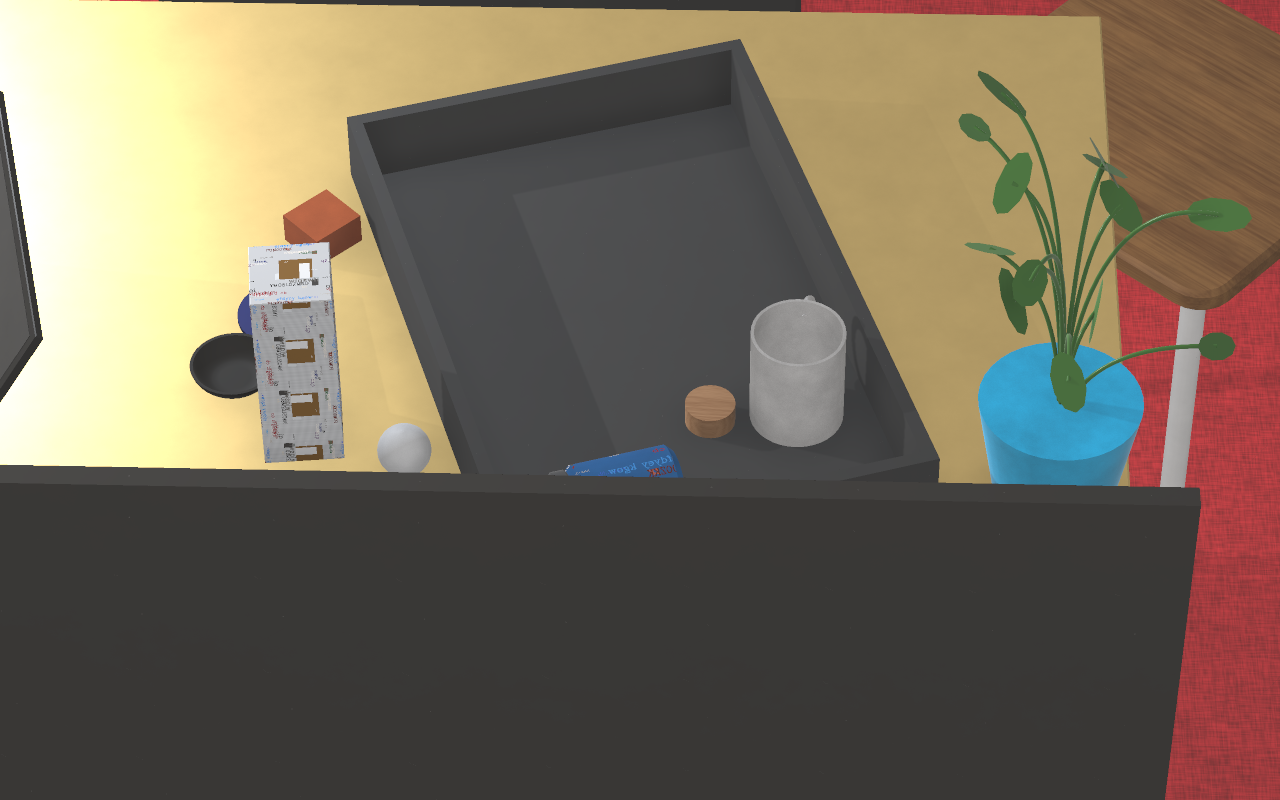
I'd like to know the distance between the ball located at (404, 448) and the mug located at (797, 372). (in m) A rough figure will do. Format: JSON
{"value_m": 0.4}
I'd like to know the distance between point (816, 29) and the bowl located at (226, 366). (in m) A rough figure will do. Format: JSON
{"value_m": 0.7}
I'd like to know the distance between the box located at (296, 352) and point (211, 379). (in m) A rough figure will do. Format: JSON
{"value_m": 0.2}
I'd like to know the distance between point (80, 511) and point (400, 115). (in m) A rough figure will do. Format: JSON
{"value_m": 0.9}
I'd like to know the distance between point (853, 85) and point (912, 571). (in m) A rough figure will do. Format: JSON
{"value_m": 1.0}
